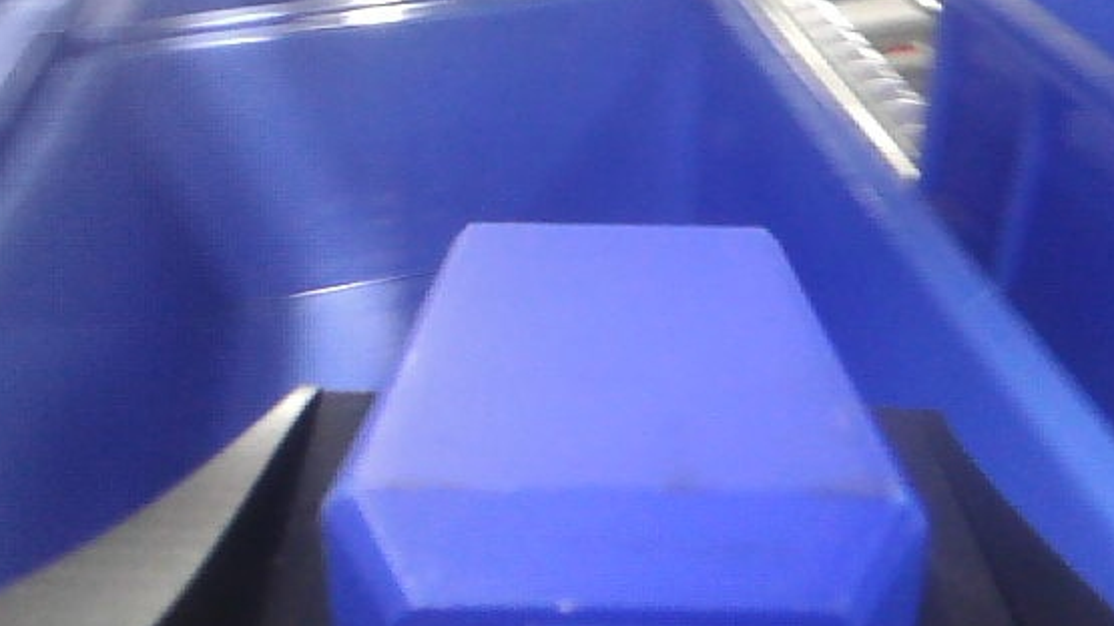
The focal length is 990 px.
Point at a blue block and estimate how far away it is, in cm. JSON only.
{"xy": [625, 522], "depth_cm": 7.2}
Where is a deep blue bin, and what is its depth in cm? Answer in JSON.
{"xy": [1088, 165], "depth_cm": 45.1}
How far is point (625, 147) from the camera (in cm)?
57.9
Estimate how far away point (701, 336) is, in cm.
9.7
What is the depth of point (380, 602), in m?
0.067
